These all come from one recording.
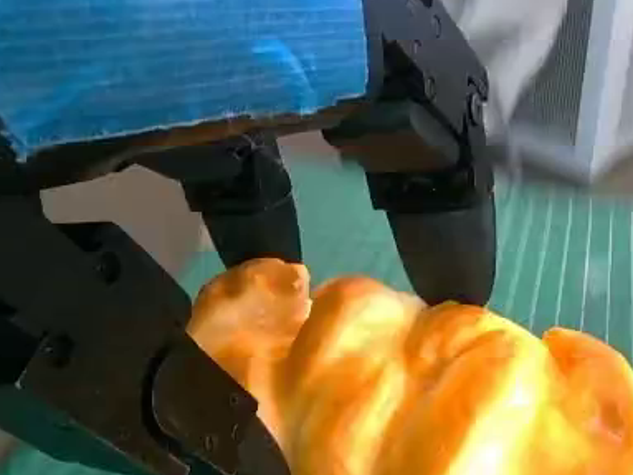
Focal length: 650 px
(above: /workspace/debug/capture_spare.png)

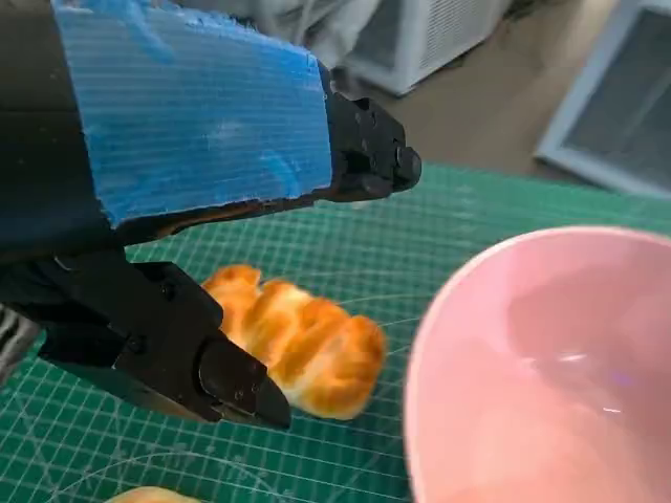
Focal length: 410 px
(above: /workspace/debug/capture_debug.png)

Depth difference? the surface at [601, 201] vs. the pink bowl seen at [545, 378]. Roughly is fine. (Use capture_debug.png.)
11 cm.
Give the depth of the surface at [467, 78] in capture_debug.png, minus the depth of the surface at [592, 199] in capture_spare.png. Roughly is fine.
129 cm.
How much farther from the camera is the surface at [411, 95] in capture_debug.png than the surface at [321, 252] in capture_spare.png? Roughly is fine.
121 cm.
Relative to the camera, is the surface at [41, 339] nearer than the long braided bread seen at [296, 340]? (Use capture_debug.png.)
No.
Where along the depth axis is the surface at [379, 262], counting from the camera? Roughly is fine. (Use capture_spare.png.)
29 cm.
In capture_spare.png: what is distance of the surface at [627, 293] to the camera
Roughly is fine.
26 cm.
